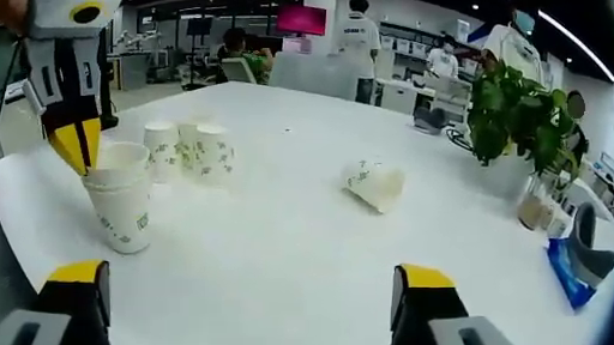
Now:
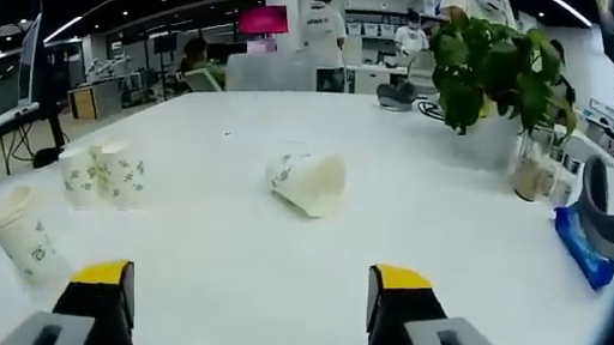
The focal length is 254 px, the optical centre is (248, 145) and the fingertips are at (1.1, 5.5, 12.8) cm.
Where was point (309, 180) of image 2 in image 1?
[382, 183]
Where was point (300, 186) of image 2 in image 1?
[374, 187]
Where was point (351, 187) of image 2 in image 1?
[401, 194]
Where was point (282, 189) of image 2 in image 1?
[356, 188]
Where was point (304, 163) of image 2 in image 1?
[378, 170]
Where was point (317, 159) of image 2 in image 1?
[388, 168]
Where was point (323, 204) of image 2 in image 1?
[388, 204]
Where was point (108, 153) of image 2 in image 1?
[205, 133]
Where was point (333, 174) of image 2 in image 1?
[398, 182]
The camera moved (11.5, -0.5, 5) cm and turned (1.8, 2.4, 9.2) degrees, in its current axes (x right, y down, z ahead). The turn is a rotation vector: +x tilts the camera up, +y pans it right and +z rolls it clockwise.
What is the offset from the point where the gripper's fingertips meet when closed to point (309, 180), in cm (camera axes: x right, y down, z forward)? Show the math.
Same point in image 1: (382, 183)
Lens distortion: too large to triangulate
Depth by eye ≈ 27.6 cm
Right of the camera ≈ 6.8 cm
Down from the camera ≈ 3.9 cm
Offset = (right, down, depth) − fingertips = (6.8, 3.9, 27.6) − (1.1, 5.5, 12.8) = (5.7, -1.6, 14.8) cm
Is that point where the fingertips would close? no
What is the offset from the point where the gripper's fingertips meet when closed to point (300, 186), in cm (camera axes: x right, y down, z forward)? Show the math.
Same point in image 1: (374, 187)
Lens distortion: too large to triangulate
Depth by eye ≈ 27.8 cm
Right of the camera ≈ 5.8 cm
Down from the camera ≈ 4.6 cm
Offset = (right, down, depth) − fingertips = (5.8, 4.6, 27.8) − (1.1, 5.5, 12.8) = (4.7, -0.9, 15.0) cm
Is that point where the fingertips would close? no
